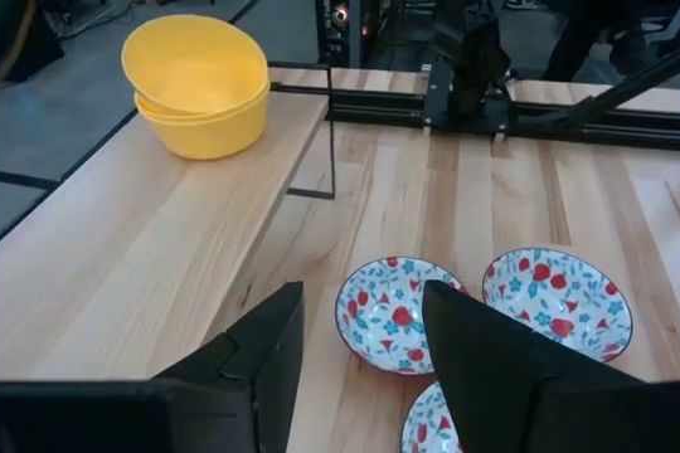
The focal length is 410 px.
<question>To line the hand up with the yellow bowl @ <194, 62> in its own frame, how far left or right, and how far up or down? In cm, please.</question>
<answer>left: 13.9 centimeters and up: 7.4 centimeters</answer>
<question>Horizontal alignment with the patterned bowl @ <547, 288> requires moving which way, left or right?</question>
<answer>right</answer>
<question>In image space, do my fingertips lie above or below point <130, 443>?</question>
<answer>above</answer>
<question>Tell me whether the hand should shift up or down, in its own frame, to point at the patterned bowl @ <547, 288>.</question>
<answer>down</answer>
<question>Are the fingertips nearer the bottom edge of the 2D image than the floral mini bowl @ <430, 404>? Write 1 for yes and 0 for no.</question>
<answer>0</answer>
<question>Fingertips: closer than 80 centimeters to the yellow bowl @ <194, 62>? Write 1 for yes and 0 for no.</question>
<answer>1</answer>
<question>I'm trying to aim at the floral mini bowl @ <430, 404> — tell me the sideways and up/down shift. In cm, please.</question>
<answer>right: 6.5 centimeters and down: 17.5 centimeters</answer>
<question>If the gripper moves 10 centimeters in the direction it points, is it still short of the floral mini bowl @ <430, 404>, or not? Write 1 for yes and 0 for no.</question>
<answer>1</answer>
